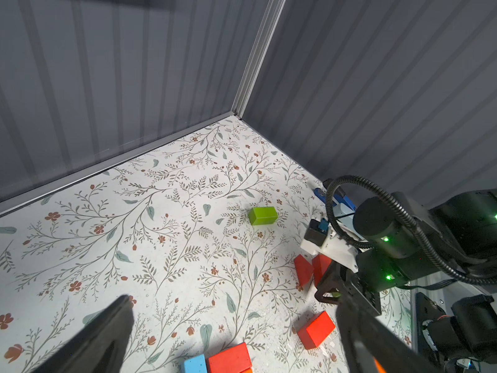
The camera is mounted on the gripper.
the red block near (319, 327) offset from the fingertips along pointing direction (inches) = 6
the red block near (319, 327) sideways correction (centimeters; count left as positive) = -15
